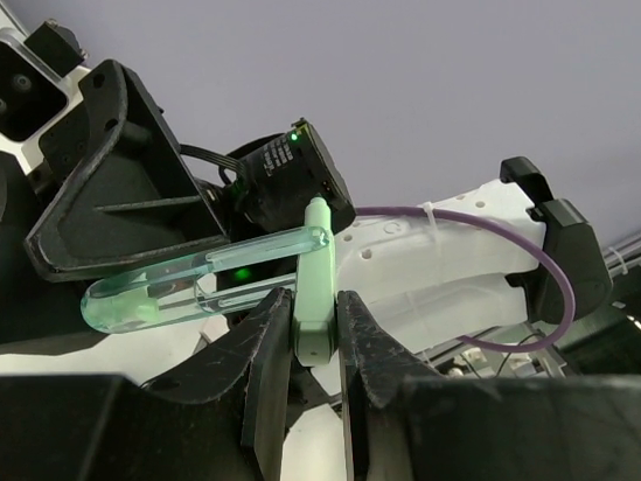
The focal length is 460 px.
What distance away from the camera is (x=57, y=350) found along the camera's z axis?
19.0cm

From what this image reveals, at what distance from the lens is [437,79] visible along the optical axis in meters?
0.612

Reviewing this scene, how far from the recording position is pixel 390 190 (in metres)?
0.673

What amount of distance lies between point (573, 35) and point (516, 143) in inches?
5.87

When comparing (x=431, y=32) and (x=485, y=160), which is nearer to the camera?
(x=431, y=32)

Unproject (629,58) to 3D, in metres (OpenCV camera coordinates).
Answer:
(0.410, -0.240, 0.591)

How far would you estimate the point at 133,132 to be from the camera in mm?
195

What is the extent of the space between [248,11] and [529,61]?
0.374m

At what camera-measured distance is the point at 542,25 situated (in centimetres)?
58.0

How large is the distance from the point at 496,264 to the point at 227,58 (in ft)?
1.486

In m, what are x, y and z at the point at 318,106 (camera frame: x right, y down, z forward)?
(-0.003, -0.184, 0.631)

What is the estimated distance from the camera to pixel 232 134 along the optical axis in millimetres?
649

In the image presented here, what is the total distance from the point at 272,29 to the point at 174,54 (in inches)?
5.31

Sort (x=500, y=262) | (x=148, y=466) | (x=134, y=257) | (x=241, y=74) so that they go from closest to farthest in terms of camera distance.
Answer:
(x=148, y=466) → (x=134, y=257) → (x=500, y=262) → (x=241, y=74)

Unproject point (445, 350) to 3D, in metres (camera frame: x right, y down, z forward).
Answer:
(0.187, 0.165, 0.676)

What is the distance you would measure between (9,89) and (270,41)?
1.380 ft

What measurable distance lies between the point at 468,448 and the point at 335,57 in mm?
630

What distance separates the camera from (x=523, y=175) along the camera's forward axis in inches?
13.83

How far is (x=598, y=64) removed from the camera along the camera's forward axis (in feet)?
1.954

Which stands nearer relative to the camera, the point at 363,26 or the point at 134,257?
the point at 134,257

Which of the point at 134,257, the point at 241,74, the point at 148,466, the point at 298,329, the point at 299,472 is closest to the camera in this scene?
the point at 148,466

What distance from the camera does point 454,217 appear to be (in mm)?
328

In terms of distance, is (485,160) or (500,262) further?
(485,160)
